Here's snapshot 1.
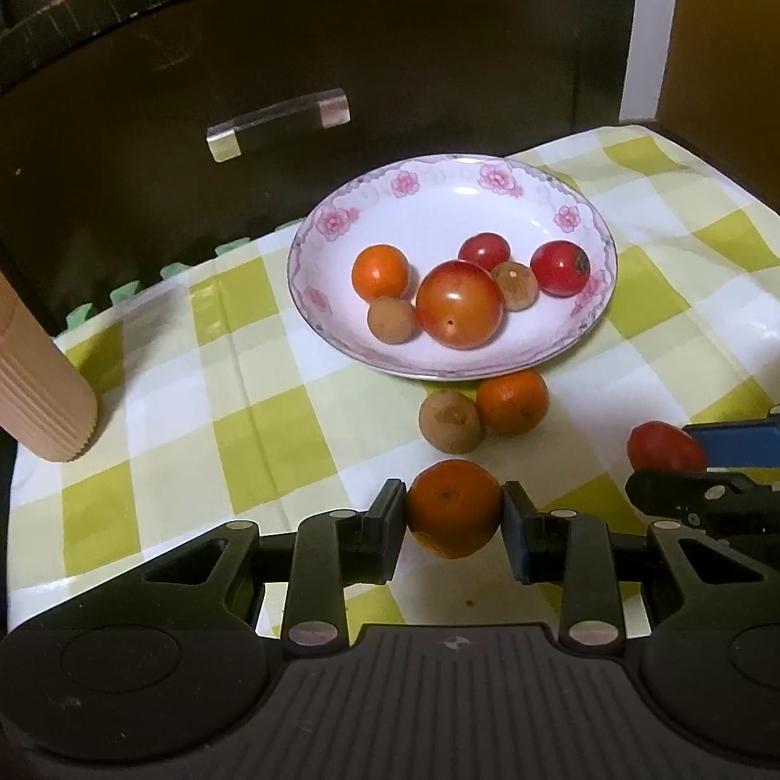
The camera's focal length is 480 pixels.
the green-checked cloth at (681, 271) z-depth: 28.3 centimeters
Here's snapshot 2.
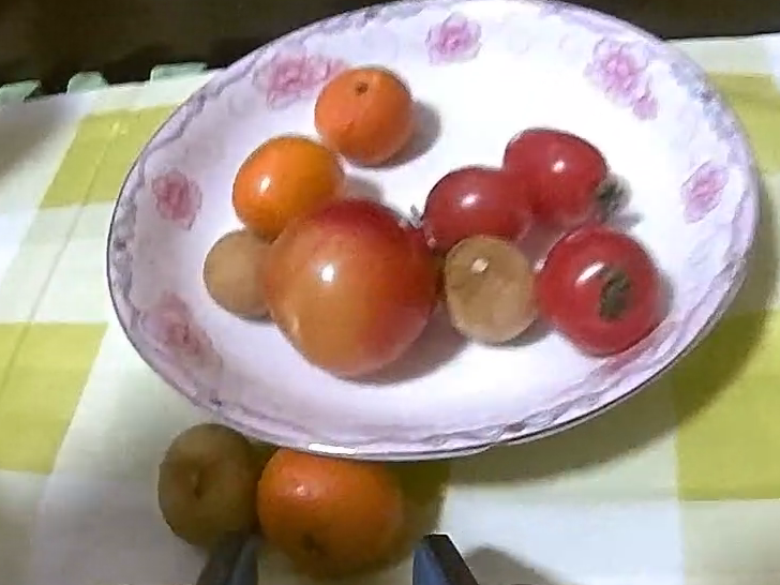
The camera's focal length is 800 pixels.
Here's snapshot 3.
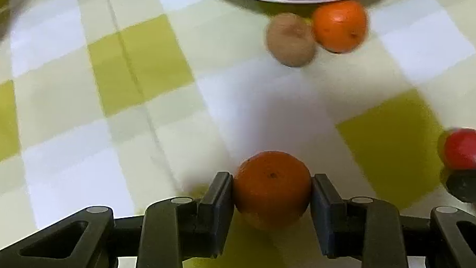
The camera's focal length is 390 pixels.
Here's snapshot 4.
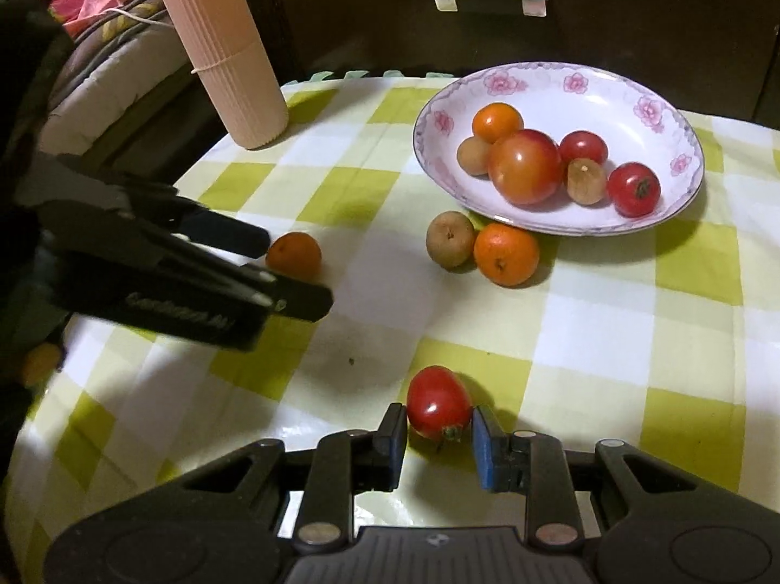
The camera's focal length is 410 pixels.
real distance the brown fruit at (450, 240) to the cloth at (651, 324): 11.2 centimeters
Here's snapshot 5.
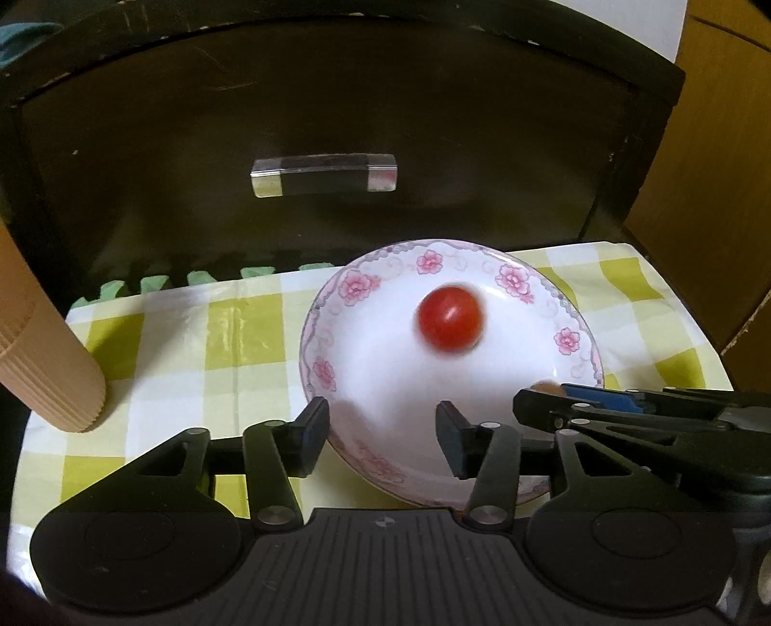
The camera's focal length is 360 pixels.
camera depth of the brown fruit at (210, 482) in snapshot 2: 18.5 centimeters
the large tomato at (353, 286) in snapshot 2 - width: 4.2 centimeters
